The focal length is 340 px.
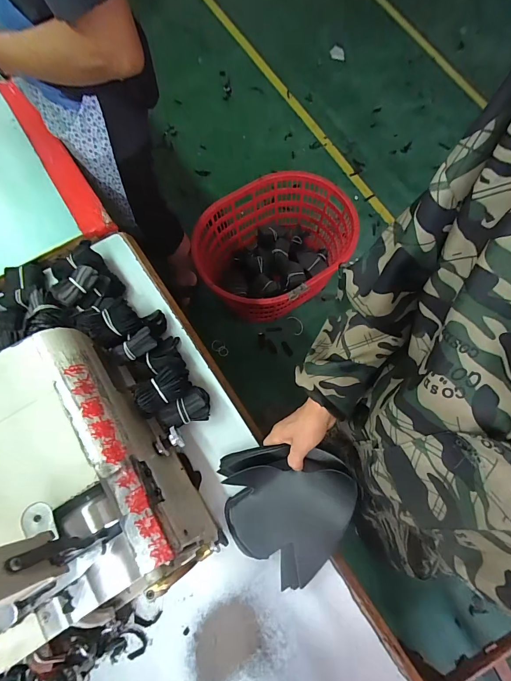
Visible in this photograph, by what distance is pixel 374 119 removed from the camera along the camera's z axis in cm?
183.5

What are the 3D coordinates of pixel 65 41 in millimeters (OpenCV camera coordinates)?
(-265, -419, 550)

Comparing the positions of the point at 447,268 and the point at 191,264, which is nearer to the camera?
the point at 447,268

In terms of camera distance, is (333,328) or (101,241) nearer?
(333,328)

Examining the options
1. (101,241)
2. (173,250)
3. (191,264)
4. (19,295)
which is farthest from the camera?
(191,264)

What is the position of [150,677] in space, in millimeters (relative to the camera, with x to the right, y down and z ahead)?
(-143, 470, 438)

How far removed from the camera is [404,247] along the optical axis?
29.6cm

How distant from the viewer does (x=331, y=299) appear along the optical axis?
1473mm

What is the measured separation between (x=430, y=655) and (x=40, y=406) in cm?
134.5

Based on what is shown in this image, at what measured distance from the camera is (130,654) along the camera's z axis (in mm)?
448

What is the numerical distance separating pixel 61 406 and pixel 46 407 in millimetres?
17

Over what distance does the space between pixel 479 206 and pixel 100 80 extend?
64.0 centimetres

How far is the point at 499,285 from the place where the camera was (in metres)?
0.220

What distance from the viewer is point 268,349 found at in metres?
1.408

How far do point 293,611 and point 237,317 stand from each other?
1.133m

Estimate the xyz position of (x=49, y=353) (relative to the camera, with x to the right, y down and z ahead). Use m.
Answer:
(-0.267, 0.023, 0.468)

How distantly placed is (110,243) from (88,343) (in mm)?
262

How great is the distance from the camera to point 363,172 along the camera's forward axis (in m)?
1.775

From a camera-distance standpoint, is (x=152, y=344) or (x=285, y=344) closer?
(x=152, y=344)

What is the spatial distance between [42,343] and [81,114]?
48.8 centimetres

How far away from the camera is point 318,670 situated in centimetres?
41.7

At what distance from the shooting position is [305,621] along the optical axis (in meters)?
0.441

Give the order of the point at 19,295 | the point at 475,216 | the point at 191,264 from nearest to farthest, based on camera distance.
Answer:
the point at 475,216, the point at 19,295, the point at 191,264
